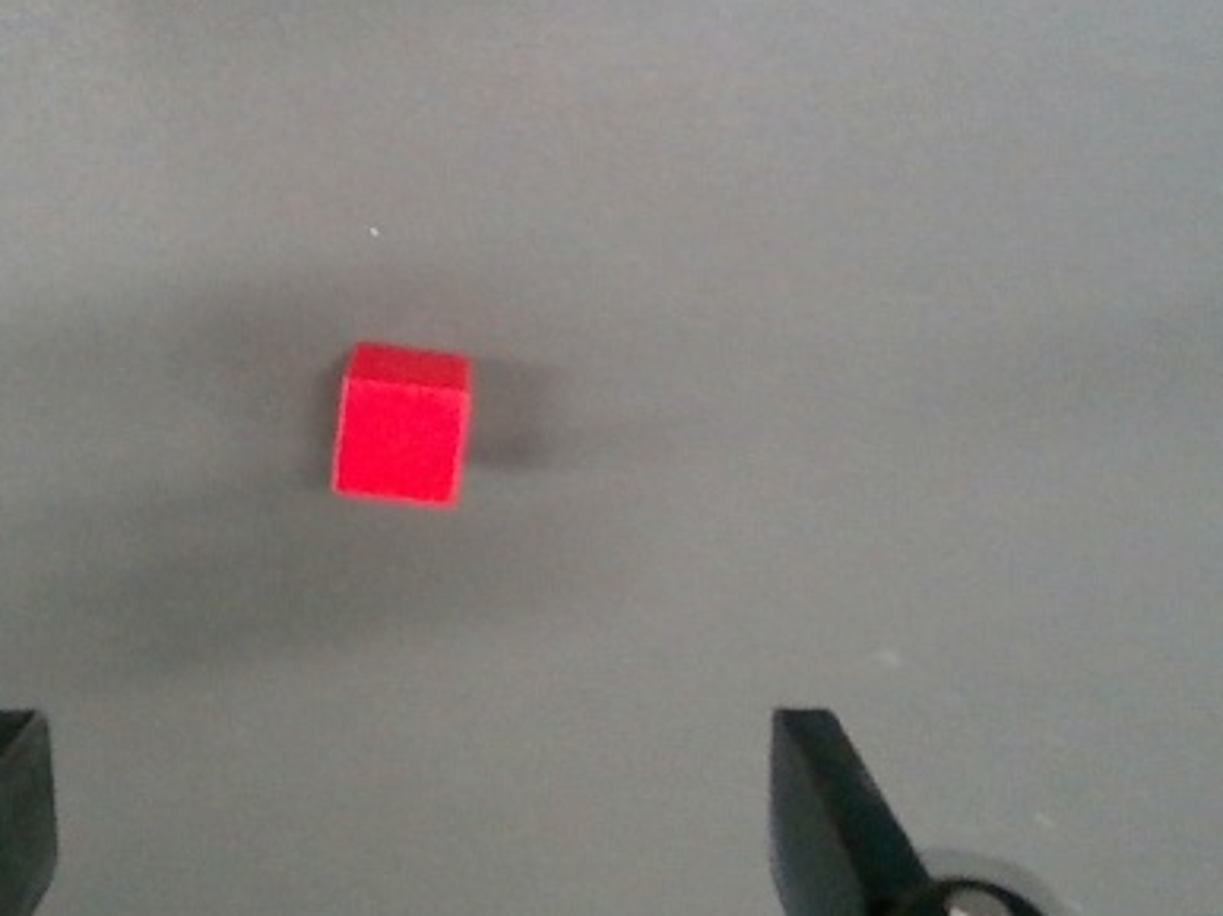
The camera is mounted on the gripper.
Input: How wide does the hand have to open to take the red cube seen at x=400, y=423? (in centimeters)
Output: 3.6 centimeters
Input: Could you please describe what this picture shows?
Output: A small red block sits on a plain grey surface, with the dark fingers of a gripper visible at the bottom of the view.
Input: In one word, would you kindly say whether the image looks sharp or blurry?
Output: Blurry
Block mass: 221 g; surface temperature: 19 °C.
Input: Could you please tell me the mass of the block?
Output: The block's mass is 221 g.
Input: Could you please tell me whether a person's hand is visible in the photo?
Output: No, there isn't one.
